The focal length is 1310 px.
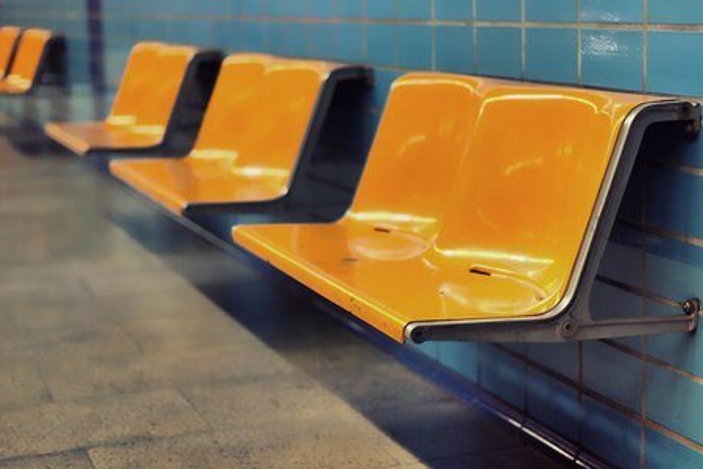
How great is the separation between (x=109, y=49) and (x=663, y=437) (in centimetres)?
575

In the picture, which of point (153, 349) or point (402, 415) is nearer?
point (402, 415)

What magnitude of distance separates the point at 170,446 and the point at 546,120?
3.82 feet

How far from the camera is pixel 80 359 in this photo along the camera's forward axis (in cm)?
389

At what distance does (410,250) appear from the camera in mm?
3083

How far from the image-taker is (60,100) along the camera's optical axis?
9346 mm

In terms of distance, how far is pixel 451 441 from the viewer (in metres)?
3.09

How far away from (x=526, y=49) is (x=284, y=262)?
2.52 ft

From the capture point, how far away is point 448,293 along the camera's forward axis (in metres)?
2.56

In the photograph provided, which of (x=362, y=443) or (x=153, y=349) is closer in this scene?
(x=362, y=443)

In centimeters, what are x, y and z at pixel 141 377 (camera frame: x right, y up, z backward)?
(-59, -40, -369)

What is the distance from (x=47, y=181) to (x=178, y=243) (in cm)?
222

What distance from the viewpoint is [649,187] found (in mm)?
2646

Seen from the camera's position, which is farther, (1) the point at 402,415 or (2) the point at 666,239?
(1) the point at 402,415

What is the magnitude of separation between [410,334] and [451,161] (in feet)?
3.32

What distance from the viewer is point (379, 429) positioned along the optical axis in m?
3.19

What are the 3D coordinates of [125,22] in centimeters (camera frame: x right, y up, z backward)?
(-126, 119, -736)

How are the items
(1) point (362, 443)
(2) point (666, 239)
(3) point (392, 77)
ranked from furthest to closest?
(3) point (392, 77) → (1) point (362, 443) → (2) point (666, 239)

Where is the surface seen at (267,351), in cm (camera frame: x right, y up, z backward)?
(-25, -35, -396)

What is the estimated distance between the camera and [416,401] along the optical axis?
3429mm

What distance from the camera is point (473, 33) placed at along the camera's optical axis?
339cm

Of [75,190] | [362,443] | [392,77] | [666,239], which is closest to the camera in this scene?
[666,239]

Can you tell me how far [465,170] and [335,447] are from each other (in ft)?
2.32
